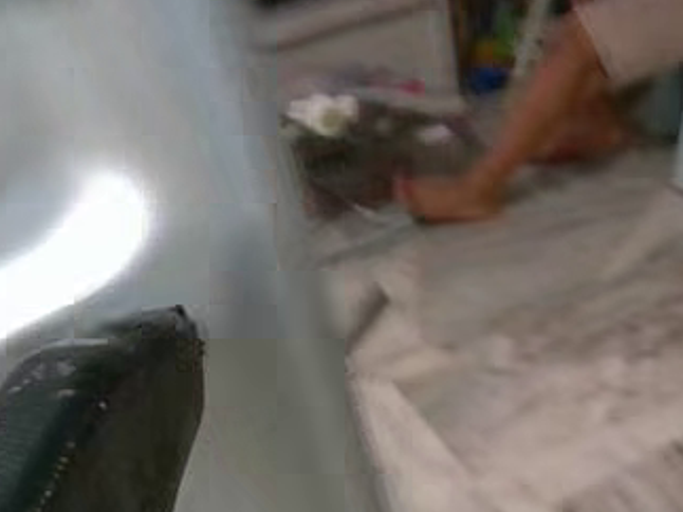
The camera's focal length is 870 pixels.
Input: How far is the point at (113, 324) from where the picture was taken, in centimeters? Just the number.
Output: 9.4
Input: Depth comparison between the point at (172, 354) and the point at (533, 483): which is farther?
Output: point at (533, 483)
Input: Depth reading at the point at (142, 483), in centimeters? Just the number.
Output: 8.5
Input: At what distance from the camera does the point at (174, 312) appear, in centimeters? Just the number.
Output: 10.9
